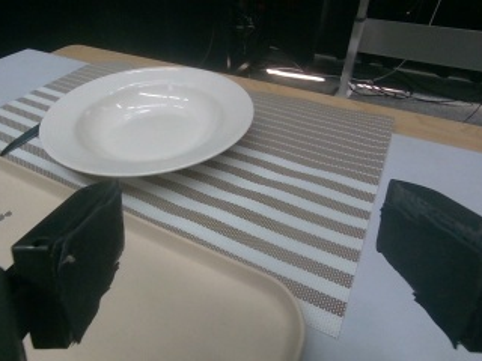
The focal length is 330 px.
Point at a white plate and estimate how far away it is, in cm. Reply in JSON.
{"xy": [151, 119], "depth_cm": 37.4}
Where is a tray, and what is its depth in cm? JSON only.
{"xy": [193, 307], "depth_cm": 20.9}
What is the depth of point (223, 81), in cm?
38.0
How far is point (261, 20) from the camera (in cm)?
186.9
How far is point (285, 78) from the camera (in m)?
1.90
